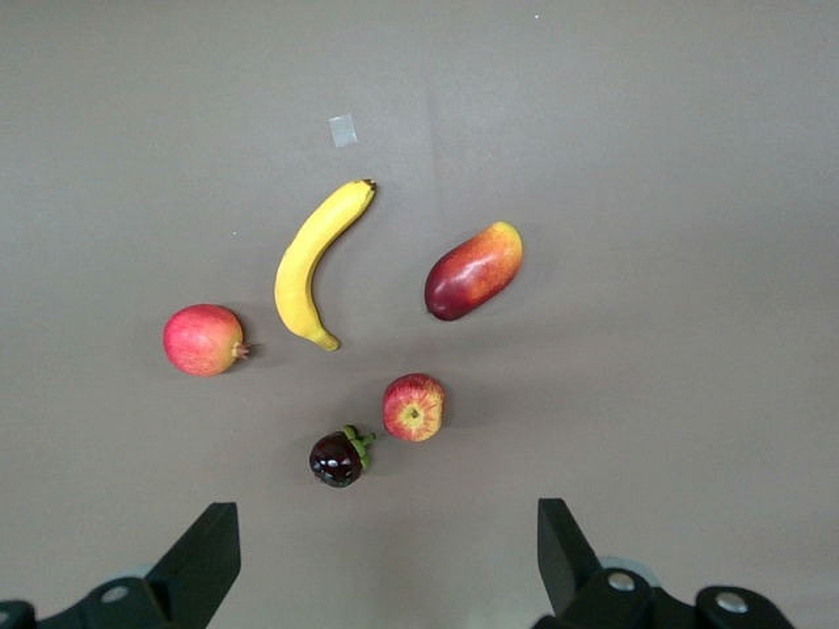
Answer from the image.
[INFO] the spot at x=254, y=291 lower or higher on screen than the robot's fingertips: Higher
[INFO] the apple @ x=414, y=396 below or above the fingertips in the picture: Above
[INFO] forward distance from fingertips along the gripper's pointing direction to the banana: 14 inches
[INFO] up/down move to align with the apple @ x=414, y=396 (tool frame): Down: 2 inches
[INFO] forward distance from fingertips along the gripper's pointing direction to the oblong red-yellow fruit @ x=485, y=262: 14 inches
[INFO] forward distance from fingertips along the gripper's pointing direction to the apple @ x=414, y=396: 14 inches
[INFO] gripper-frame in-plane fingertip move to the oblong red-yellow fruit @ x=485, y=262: Right: 3 inches, then up: 4 inches
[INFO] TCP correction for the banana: Left: 3 inches, then up: 6 inches
